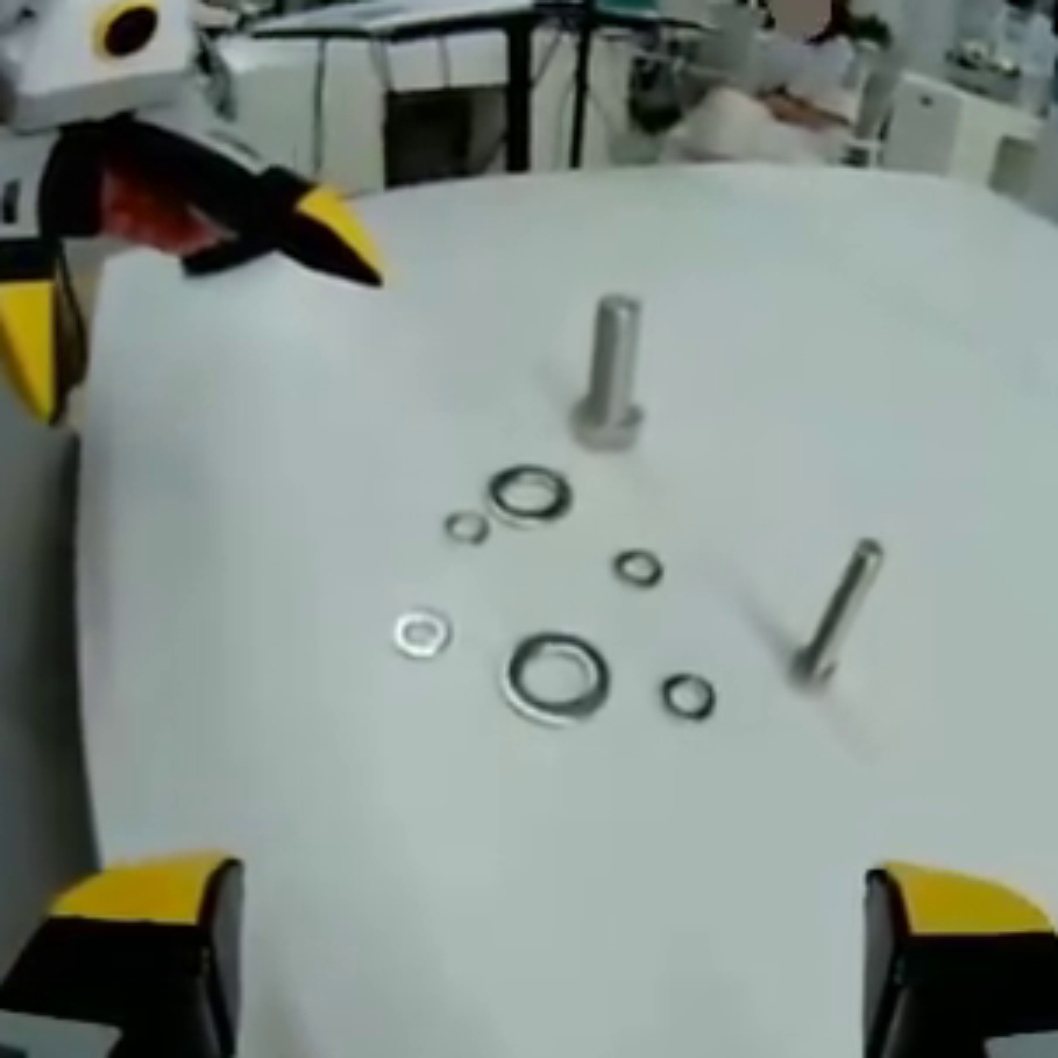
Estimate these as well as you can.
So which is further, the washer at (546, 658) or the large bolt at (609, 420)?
the large bolt

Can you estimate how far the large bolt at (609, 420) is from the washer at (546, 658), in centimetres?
12.5 cm

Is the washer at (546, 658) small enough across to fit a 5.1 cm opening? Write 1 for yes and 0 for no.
1

